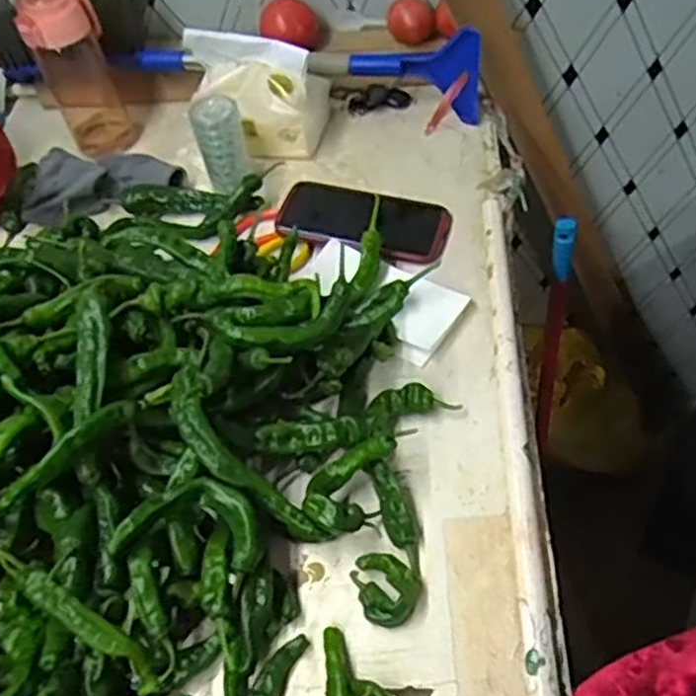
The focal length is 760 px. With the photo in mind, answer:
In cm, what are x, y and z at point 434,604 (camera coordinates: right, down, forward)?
(6.4, 18.7, 54.8)

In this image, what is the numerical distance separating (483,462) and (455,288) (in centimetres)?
19.5

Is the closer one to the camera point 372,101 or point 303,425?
point 303,425

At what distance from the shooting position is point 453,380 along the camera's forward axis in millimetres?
672

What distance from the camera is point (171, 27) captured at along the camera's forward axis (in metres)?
1.030

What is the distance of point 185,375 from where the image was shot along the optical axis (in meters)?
0.585

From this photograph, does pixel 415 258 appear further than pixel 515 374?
Yes

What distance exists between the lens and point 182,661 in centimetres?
53.7

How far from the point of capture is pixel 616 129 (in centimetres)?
115.7

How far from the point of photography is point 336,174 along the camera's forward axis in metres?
0.872

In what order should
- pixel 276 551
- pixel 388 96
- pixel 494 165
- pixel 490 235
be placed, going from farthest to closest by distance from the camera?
1. pixel 388 96
2. pixel 494 165
3. pixel 490 235
4. pixel 276 551

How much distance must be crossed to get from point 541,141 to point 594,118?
0.146m

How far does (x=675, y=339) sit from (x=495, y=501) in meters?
1.081

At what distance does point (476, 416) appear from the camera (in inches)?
25.35

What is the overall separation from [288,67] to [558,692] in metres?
0.690

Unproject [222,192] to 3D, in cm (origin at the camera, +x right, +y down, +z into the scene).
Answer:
(-13.9, -17.4, 87.0)

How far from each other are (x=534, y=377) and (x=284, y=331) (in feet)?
2.772

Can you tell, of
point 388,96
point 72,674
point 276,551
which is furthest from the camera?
point 388,96

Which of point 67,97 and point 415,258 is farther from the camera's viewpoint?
point 67,97

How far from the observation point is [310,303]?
0.618 meters

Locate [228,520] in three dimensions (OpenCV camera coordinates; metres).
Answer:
(-0.084, 0.123, 0.545)

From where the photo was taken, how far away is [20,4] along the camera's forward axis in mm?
825

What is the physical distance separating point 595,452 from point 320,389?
2.809ft
